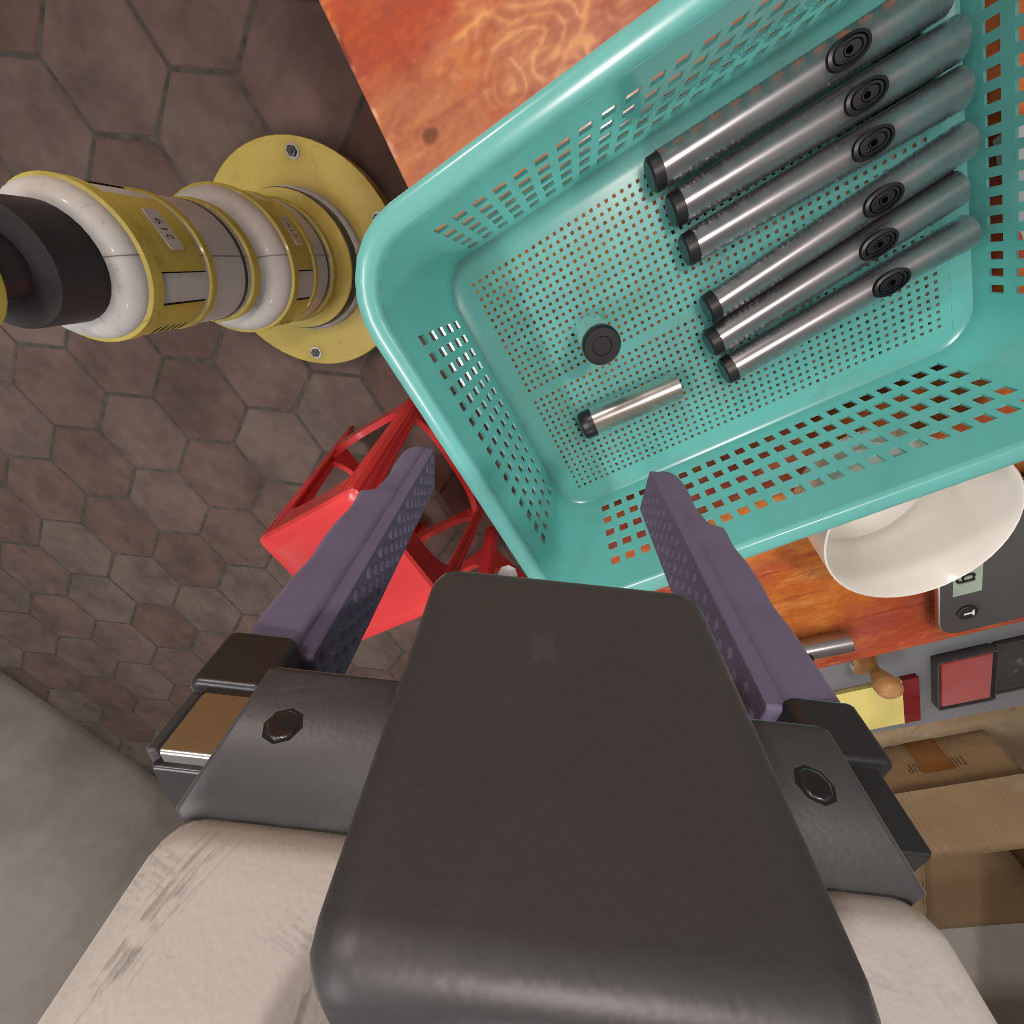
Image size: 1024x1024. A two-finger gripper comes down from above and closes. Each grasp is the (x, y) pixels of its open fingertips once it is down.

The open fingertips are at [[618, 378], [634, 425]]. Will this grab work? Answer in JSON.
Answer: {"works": true}

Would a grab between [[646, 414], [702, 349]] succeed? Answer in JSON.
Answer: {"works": false, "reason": "blocked"}

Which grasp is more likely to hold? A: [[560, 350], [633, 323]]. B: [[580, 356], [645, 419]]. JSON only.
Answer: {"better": "A", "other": "finger_hits_object"}

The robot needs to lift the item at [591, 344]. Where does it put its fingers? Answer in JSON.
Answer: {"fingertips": [[569, 360], [624, 313]]}

